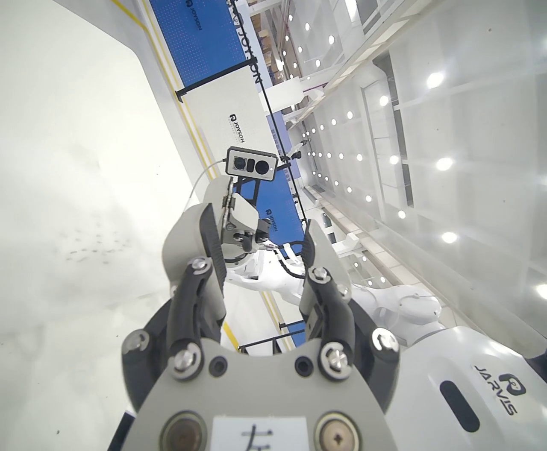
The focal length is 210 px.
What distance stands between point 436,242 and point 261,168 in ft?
19.79

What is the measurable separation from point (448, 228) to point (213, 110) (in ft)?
17.18

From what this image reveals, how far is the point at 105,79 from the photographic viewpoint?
38.1 cm

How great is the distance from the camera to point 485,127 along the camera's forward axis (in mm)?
3146

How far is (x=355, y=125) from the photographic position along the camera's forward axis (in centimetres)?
580.3

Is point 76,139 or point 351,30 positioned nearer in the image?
point 76,139

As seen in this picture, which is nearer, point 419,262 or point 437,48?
point 437,48

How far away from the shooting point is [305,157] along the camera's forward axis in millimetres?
7401

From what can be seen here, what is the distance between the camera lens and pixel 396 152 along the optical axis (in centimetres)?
491.2

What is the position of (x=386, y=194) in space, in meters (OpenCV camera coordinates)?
(3.341, -0.845, 5.555)

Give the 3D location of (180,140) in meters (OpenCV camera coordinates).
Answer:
(-1.059, -1.056, 2.494)

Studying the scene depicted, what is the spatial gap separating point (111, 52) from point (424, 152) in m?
5.55

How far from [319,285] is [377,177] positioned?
256.36 inches

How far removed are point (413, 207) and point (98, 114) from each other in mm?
6117

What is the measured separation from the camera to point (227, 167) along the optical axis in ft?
0.87

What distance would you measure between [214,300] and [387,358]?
0.07 metres

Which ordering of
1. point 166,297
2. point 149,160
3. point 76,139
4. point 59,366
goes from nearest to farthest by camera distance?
point 59,366, point 76,139, point 166,297, point 149,160

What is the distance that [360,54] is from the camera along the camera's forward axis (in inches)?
172.82

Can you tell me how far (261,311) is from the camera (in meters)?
3.67

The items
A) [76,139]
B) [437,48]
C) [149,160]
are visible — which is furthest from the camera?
[437,48]

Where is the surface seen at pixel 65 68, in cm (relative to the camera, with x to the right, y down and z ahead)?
(-31.9, -24.9, 28.9)

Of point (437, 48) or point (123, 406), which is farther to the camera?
point (437, 48)

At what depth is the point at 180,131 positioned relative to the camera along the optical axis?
8.517 ft
